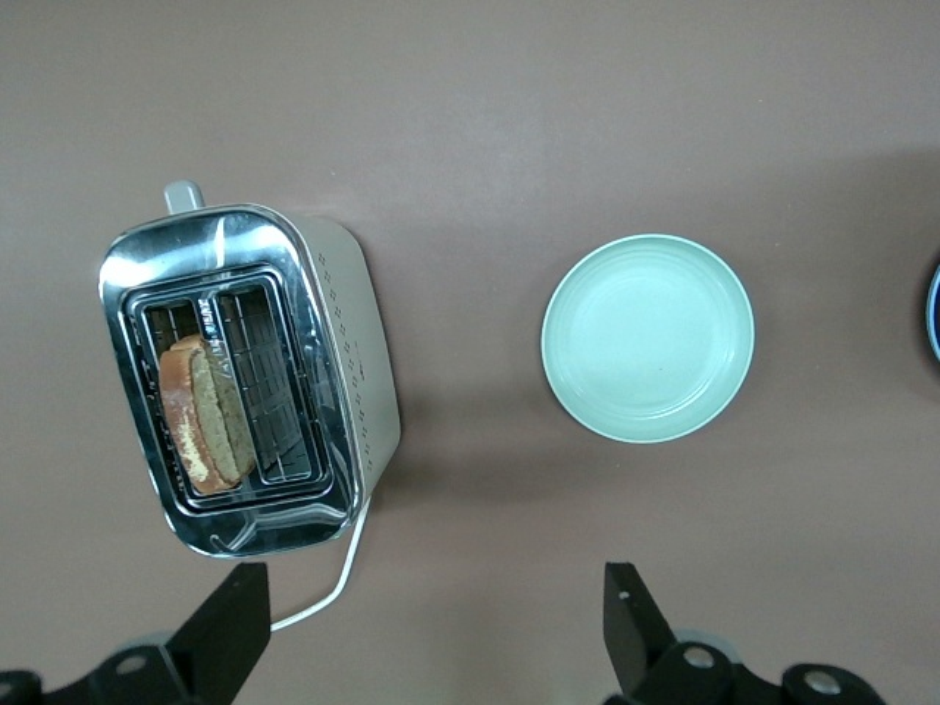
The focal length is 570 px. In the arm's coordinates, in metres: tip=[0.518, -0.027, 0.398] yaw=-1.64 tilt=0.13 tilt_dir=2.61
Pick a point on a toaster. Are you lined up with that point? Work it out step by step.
Toaster: at (338, 353)
Going straight down, the gripper lands at: (487, 339)
Error right in the image ≈ -0.098 m
Error up in the image ≈ 0.020 m (measured in the arm's xy plane; from this camera angle, the point appears below the landing spot)
Image right, in the arm's axes = (cos(yaw), sin(yaw)) = (cos(-1.64), sin(-1.64)) = (-0.069, -0.998)
Image up, in the arm's axes = (-sin(yaw), cos(yaw)) = (0.998, -0.069)
Move = error right × image right + error up × image up = -0.098 × (-0.069, -0.998) + 0.020 × (0.998, -0.069) = (0.027, 0.096) m
Goal = tip + move = (0.518, -0.027) + (0.027, 0.096) = (0.545, 0.069) m
Length of the move = √(0.027² + 0.096²) = 0.100 m
Lined up (within 0.02 m)? 0.100 ≥ 0.02, so no
